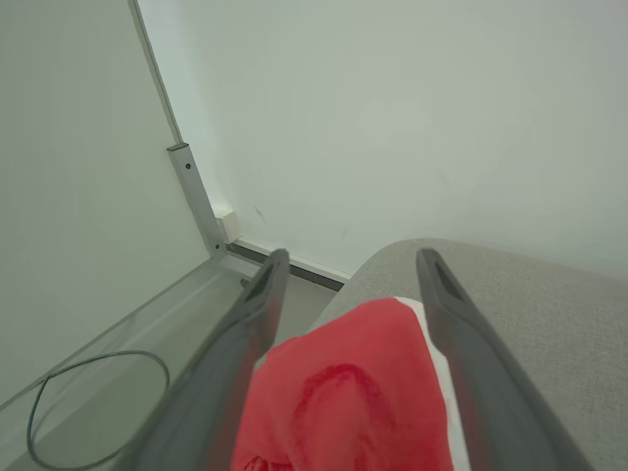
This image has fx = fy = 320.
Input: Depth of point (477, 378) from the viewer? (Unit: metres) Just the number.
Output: 0.063
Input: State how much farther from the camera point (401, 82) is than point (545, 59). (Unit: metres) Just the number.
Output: 0.114
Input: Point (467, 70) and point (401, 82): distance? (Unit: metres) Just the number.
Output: 0.096
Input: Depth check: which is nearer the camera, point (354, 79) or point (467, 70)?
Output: point (467, 70)
